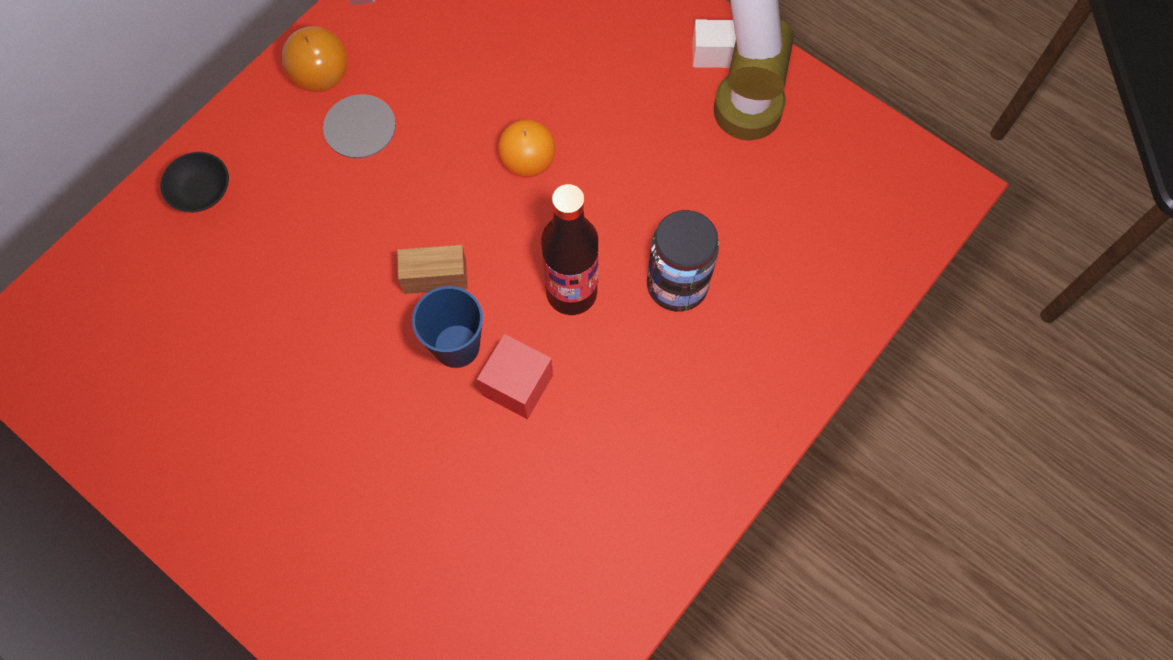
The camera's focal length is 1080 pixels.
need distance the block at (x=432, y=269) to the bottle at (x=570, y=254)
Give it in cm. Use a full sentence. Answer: The estimated distance from the bottle at (x=570, y=254) to the block at (x=432, y=269) is 19 cm.
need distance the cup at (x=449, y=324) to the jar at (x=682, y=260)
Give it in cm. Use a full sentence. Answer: The estimated distance from the jar at (x=682, y=260) to the cup at (x=449, y=324) is 28 cm.
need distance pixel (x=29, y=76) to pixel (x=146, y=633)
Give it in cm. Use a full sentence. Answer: The estimated distance from pixel (x=146, y=633) to pixel (x=29, y=76) is 96 cm.
